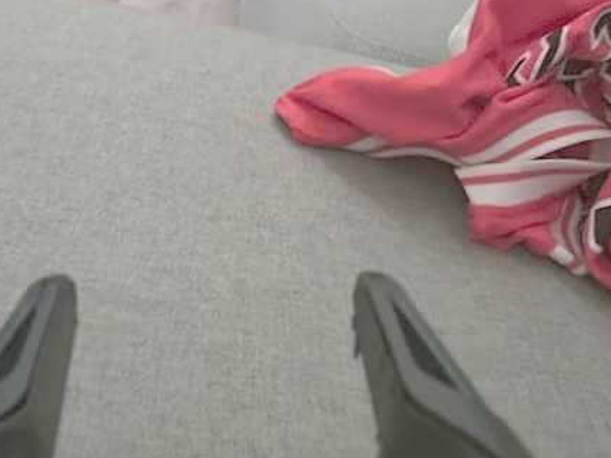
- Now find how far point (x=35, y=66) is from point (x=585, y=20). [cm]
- 23.7 cm
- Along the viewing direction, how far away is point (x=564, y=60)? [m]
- 0.281 m
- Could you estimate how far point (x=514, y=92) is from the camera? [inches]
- 11.1 in
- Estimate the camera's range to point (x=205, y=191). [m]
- 0.273 m
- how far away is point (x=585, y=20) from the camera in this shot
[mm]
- 272 mm
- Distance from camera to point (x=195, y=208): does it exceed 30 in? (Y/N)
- N
